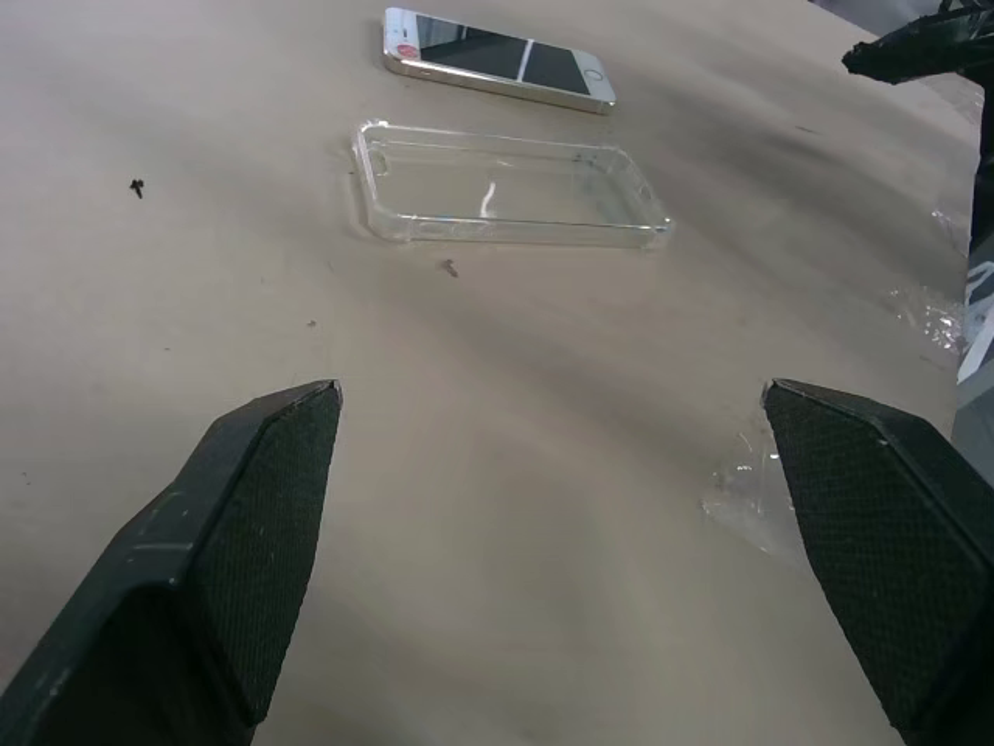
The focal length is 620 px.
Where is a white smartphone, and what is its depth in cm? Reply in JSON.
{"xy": [426, 47], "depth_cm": 29.5}
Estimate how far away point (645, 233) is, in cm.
24.8
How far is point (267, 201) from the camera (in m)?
0.205
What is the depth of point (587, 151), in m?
0.279
